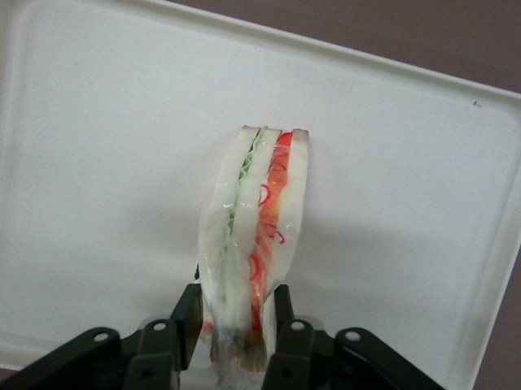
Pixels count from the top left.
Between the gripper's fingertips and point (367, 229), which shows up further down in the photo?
In the photo, the gripper's fingertips appear further down.
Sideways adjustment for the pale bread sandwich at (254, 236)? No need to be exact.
Around 8 mm right.
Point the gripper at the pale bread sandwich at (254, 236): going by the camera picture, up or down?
Up, in its own frame.
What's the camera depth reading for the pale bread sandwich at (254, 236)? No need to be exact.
146 mm, roughly.
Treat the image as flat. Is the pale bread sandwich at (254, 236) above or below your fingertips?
In the image, the pale bread sandwich at (254, 236) is above the fingertips.
